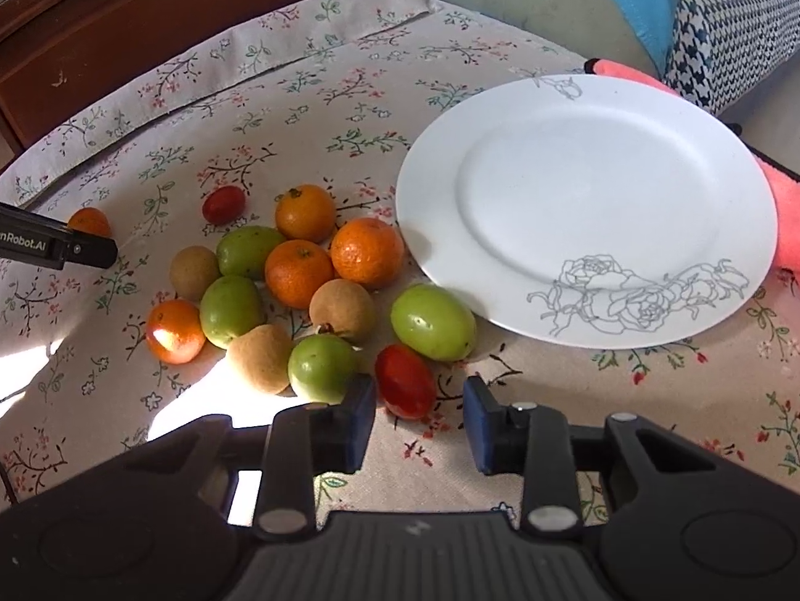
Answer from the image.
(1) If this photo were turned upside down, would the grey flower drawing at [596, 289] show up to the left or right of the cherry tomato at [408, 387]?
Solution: left
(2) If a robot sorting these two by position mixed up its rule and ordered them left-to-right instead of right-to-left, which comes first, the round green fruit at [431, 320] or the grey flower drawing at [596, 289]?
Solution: the round green fruit
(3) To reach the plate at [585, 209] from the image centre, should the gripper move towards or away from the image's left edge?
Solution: away from
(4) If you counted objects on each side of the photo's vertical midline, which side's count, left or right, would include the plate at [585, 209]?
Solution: right
